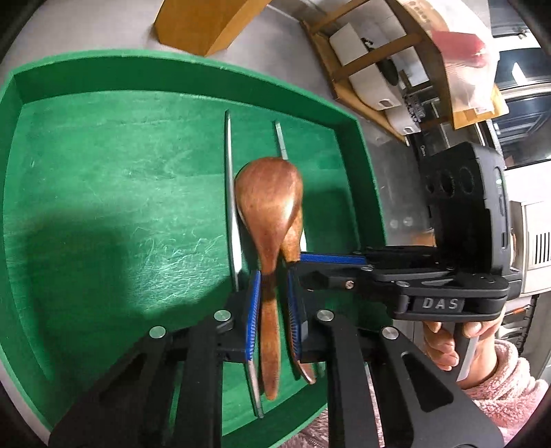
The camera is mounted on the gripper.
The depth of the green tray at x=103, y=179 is eight centimetres.
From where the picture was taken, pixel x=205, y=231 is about twelve centimetres away.
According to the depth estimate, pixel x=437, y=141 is fifty-nine centimetres from the camera.
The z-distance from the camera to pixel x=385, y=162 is thirty-eight centimetres.
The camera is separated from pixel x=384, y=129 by forty-two centimetres.
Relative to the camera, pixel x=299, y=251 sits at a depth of fourteen centimetres.
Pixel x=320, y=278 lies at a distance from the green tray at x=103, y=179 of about fourteen centimetres.
